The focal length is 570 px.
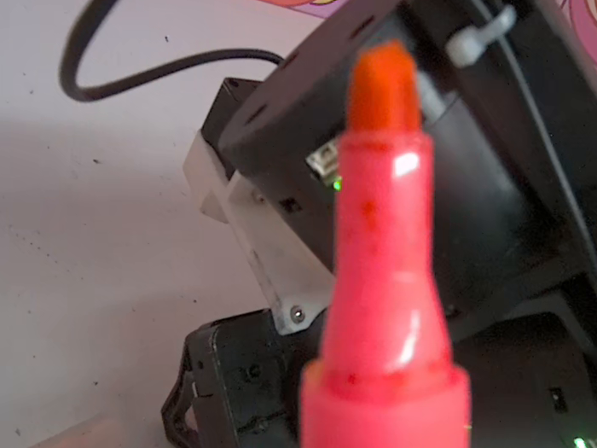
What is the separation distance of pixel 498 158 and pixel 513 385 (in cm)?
5.6

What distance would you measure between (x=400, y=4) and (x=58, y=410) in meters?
0.225

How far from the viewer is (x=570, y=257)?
0.106 metres

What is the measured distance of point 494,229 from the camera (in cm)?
10.6

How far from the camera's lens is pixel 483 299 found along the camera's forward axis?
0.370 feet

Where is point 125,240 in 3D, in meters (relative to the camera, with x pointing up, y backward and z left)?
(-0.010, -0.331, 0.091)

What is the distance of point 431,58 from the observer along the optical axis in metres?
0.097

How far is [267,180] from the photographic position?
0.112m

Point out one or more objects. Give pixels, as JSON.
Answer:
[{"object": "white zip tie", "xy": [479, 35]}, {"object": "pink pen", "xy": [381, 429]}]

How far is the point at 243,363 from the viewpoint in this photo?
0.184 m

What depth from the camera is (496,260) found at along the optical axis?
10.9 cm

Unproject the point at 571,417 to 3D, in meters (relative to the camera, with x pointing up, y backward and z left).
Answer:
(-0.042, -0.121, -0.063)

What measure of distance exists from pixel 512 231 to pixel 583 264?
0.048 feet

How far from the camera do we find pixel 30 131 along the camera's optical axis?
0.351 meters

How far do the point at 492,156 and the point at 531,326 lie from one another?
0.044 metres
